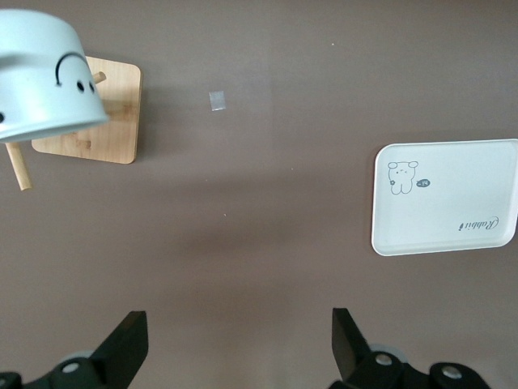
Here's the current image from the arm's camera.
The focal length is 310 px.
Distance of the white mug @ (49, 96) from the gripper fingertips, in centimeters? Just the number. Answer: 23.8
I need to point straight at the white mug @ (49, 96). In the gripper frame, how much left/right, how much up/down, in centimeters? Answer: left by 16.4, up by 13.7
